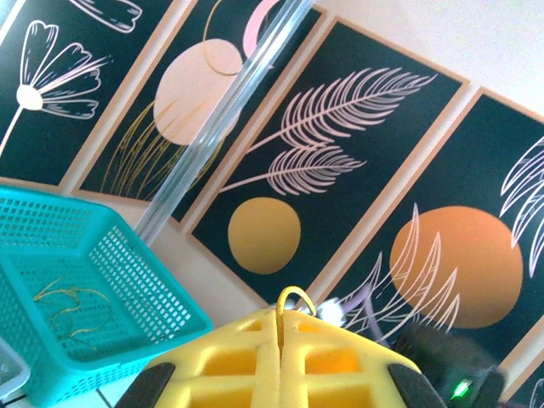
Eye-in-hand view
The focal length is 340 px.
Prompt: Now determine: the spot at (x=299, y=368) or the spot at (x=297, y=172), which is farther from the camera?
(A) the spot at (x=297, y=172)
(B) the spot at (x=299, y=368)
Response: (A) the spot at (x=297, y=172)

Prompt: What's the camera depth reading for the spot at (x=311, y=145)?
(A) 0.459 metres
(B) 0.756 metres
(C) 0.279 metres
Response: (B) 0.756 metres

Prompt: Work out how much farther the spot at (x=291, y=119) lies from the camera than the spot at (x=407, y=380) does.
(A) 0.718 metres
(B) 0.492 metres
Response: (A) 0.718 metres

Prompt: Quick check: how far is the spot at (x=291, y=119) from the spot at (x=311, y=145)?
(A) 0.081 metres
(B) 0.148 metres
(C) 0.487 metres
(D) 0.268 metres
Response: (A) 0.081 metres

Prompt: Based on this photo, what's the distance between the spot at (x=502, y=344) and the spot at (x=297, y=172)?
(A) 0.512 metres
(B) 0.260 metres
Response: (A) 0.512 metres

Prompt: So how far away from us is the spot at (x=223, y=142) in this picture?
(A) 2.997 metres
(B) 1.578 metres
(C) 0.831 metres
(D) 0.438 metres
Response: (C) 0.831 metres

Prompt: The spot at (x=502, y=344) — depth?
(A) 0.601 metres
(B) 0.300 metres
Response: (A) 0.601 metres

